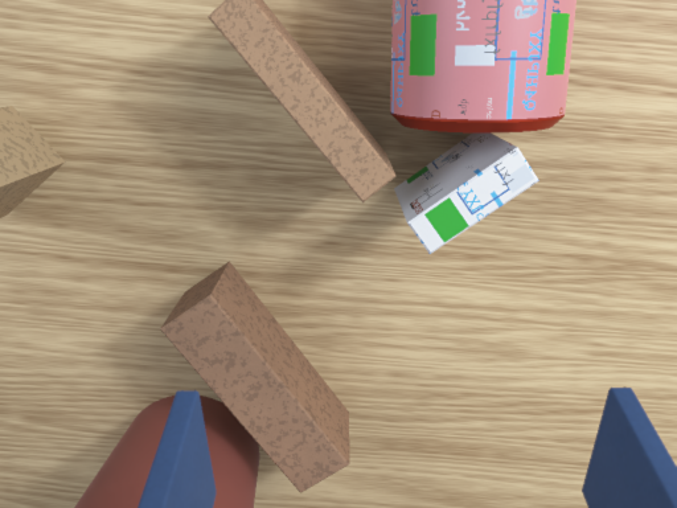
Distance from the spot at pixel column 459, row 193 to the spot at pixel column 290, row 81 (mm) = 72
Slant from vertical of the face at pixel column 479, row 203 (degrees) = 90
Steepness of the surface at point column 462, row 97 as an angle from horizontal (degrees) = 20
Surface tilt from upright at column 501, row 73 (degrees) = 89
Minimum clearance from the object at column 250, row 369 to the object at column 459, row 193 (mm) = 84
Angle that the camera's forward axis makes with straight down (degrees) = 18
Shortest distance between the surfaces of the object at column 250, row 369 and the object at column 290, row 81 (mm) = 74
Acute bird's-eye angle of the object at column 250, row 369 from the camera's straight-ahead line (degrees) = 36
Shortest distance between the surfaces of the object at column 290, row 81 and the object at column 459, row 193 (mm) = 15
